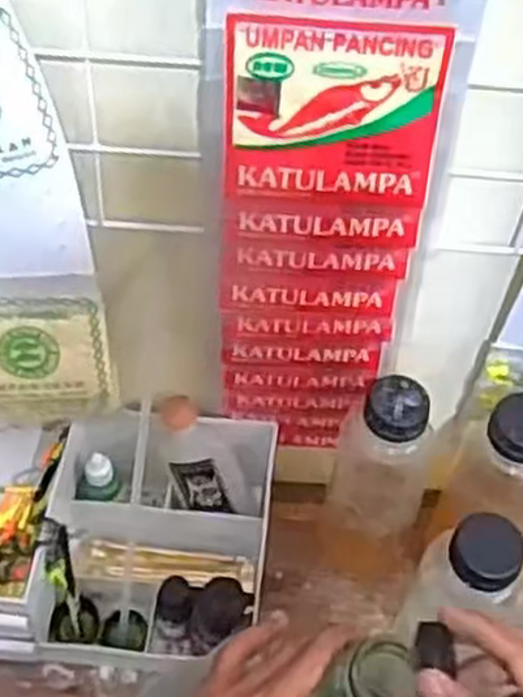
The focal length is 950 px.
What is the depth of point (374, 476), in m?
0.615
